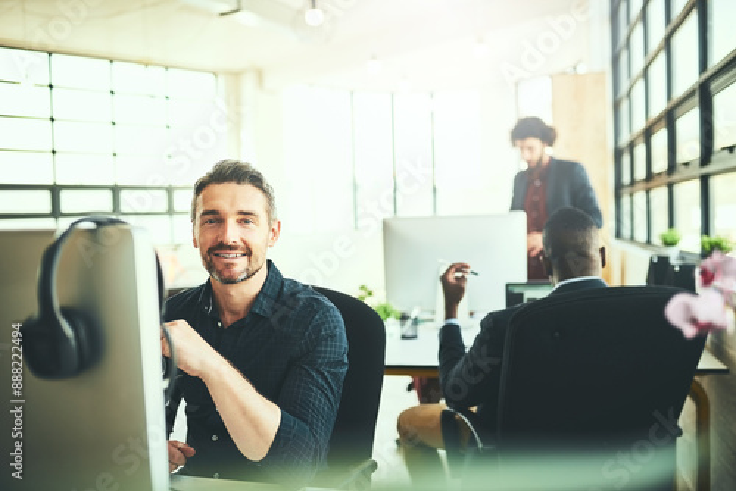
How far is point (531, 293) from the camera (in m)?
2.31
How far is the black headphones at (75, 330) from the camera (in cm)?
57.7
